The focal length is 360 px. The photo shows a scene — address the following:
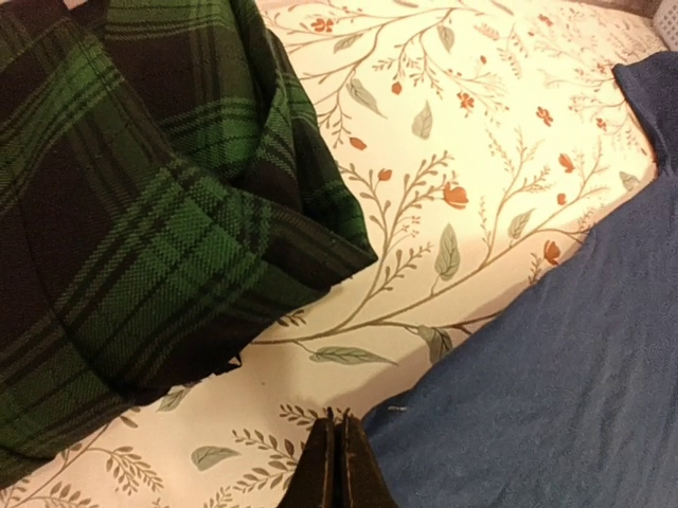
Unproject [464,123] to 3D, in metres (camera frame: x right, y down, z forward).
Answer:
(0.082, -0.080, 0.211)

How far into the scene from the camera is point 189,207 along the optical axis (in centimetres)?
8.2

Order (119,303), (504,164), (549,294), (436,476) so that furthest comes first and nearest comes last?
(504,164)
(549,294)
(436,476)
(119,303)

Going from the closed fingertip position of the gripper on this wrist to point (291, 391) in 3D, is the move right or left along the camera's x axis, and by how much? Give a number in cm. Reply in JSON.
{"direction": "left", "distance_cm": 2.1}

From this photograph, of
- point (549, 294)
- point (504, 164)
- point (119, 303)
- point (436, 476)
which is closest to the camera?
point (119, 303)

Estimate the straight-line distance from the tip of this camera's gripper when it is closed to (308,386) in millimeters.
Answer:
68

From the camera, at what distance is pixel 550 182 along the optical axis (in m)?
0.212

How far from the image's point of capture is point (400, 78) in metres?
0.212

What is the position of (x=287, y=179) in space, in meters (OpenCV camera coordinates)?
(-0.017, -0.025, 0.125)

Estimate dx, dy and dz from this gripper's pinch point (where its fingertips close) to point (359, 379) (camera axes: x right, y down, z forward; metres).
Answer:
(0.011, 0.010, 0.070)

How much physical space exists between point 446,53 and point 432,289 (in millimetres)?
171

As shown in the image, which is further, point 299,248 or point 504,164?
point 504,164

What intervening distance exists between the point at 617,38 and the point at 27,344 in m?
0.571

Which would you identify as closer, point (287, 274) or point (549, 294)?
point (287, 274)

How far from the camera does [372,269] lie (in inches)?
6.99

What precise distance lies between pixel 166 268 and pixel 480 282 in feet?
0.520

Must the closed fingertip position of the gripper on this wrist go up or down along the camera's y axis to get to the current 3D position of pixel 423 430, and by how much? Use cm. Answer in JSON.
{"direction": "down", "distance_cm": 3.5}

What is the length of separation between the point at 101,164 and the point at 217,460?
0.137 meters

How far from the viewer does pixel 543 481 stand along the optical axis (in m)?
0.158

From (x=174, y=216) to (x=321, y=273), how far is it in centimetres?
4.9

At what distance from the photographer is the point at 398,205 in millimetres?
189

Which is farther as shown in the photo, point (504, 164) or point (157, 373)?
point (504, 164)

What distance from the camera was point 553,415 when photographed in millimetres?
169

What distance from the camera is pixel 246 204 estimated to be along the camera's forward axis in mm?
96

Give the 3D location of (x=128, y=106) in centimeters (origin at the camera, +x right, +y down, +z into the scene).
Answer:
(-6.2, -4.3, 9.1)

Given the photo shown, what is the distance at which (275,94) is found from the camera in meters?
0.125

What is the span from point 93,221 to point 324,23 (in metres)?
0.208
